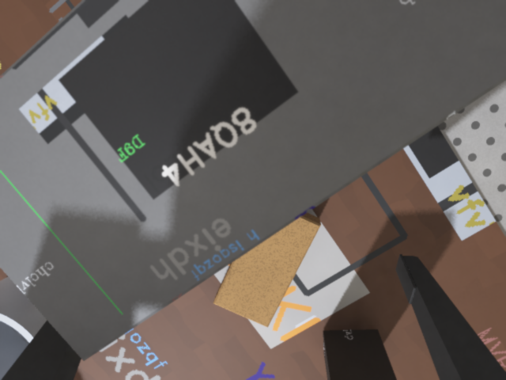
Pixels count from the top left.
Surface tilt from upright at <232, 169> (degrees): 90 deg
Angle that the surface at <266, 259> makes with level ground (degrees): 0 deg
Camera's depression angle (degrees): 76 deg
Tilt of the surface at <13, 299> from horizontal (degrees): 89 deg
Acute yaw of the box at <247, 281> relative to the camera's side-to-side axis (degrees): 66 deg
